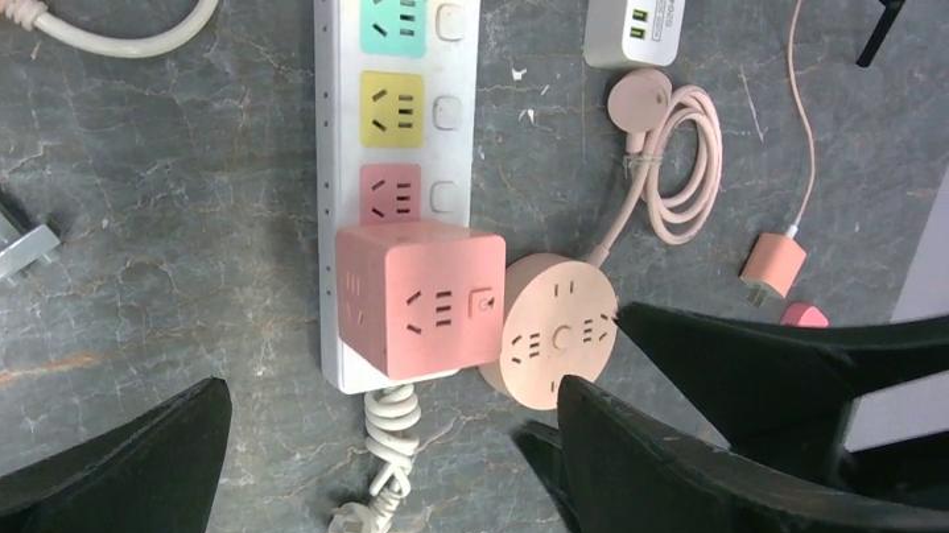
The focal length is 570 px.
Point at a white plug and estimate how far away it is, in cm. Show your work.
Position in the image: (632, 29)
Opposite edges: (585, 34), (680, 34)
Apparent span = 680 - 585 = 95 px
Real span: about 5.7 cm
Depth = focal length * real span / apparent span = 570 * 5.7 / 95 = 34.2 cm
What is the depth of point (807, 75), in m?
0.463
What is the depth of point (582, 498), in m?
0.129
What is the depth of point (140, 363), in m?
0.280
